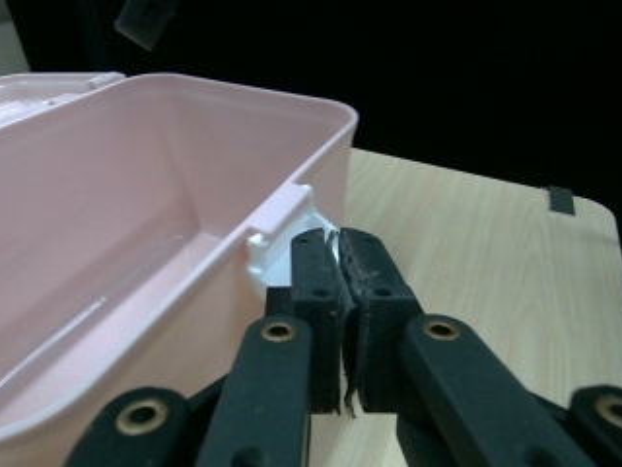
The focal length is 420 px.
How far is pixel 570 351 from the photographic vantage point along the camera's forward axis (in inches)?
10.42

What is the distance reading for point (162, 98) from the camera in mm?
287

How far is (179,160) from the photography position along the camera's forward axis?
0.317 metres

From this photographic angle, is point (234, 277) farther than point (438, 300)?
No

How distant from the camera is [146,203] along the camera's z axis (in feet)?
1.027

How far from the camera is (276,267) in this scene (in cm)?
14.8

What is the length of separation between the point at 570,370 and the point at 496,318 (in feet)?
0.165

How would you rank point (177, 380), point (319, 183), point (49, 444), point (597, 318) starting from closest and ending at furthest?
point (49, 444), point (177, 380), point (319, 183), point (597, 318)

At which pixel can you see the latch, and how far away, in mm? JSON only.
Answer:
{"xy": [276, 238], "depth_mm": 148}

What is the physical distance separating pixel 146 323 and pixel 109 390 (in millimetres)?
17

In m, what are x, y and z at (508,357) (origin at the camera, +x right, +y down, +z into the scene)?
(0.120, 0.076, 0.260)

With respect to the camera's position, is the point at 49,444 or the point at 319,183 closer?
the point at 49,444

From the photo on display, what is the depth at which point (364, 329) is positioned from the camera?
0.247 feet

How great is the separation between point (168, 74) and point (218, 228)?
0.123m

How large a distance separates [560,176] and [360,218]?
0.618 m

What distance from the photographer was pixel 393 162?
0.462m

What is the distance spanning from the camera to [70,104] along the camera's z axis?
0.236m

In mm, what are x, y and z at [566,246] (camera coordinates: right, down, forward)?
(210, 10, 351)
